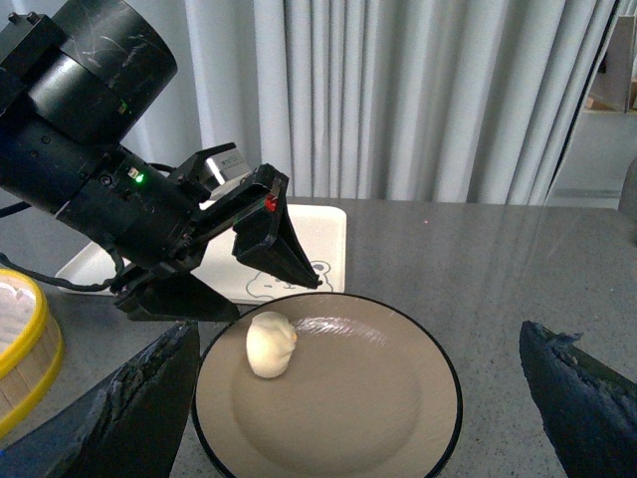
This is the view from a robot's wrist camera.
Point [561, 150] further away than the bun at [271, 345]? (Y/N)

Y

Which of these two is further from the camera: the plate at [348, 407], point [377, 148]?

Point [377, 148]

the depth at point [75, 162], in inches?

Around 8.2in

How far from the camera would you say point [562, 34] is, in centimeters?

Around 58.2cm

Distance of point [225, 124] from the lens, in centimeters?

Around 68.8cm

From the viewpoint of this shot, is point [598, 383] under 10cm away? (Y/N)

Y

